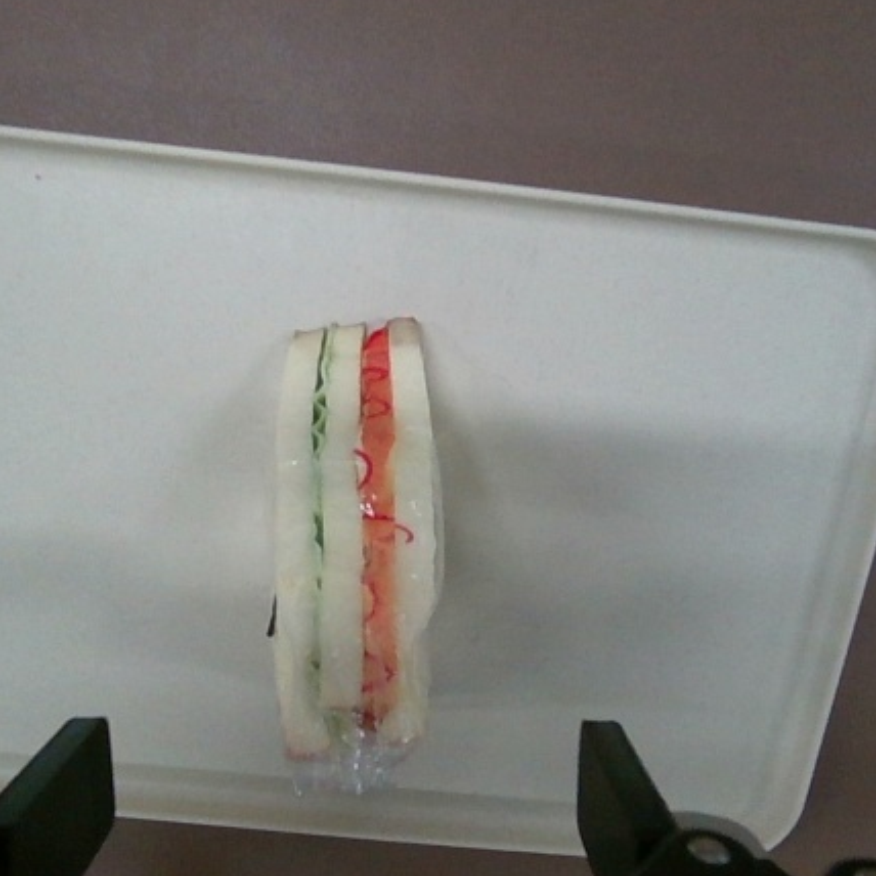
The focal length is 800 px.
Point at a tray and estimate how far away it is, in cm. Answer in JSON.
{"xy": [58, 387], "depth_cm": 29.2}
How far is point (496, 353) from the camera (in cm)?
29.1
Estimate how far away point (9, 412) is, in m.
0.29
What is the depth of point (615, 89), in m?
0.27
